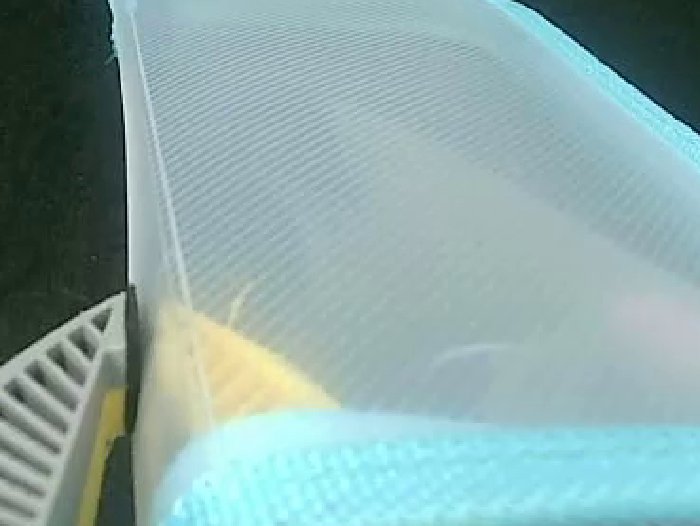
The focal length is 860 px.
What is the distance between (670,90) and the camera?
30.7cm

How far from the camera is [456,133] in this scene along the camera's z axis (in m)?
0.26

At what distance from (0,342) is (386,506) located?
16.1cm

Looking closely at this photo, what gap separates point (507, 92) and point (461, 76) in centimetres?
1.5

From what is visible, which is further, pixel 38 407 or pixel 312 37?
pixel 312 37

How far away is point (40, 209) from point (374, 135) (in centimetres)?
9.9

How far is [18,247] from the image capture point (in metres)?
0.23

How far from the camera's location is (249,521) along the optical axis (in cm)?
8.6

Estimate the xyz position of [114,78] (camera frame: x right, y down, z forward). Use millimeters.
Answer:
(-73, -57, 259)

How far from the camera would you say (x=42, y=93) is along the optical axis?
252mm

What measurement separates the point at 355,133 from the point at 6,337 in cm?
11.2

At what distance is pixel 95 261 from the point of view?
9.27 inches

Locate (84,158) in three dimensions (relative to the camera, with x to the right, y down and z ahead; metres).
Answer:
(-0.078, -0.031, 0.247)

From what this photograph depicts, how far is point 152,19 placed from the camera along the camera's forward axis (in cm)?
25.9

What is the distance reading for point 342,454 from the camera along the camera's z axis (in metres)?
0.10

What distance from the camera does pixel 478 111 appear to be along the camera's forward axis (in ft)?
0.88

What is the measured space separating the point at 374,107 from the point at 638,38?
0.11 m

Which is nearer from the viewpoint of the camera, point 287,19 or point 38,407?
point 38,407

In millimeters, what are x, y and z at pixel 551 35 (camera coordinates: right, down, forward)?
(68, -78, 302)

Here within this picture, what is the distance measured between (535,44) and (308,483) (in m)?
0.23
